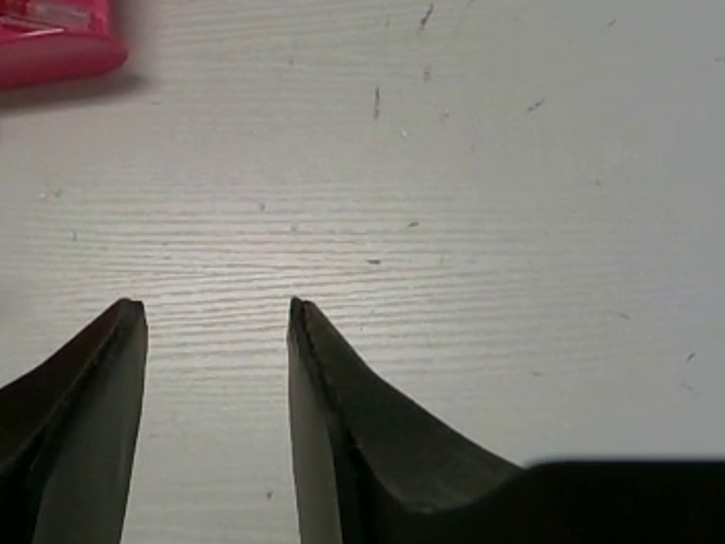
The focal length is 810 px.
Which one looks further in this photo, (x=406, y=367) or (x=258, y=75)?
(x=258, y=75)

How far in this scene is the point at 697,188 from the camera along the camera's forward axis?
32.9 centimetres

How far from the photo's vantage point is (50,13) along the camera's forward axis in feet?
1.11

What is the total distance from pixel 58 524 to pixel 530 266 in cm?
26.1

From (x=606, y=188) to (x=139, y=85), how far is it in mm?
200

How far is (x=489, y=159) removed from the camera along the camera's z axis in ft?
1.09

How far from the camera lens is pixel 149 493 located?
307 mm

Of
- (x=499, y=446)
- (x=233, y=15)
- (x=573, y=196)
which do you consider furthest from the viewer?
(x=233, y=15)

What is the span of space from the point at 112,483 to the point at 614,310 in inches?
9.53

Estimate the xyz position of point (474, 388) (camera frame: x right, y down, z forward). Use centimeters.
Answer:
(4.1, 4.3, 31.3)

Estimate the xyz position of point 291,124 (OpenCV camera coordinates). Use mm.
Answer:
(-30, -63, 340)

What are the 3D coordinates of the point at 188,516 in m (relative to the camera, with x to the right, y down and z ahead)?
(-0.066, 0.093, 0.305)

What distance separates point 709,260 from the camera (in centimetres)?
32.2

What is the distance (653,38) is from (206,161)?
0.19 m

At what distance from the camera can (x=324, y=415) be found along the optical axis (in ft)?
0.31

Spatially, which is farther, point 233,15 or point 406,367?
point 233,15

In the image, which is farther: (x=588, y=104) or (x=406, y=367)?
(x=588, y=104)

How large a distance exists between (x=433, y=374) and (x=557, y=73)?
0.13m

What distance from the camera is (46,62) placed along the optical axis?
0.33 m

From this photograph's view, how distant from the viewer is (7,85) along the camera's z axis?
344 mm

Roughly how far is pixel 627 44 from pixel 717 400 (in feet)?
0.47

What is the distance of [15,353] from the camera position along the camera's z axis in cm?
32.1

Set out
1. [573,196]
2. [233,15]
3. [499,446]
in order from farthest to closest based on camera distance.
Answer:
[233,15] > [573,196] > [499,446]
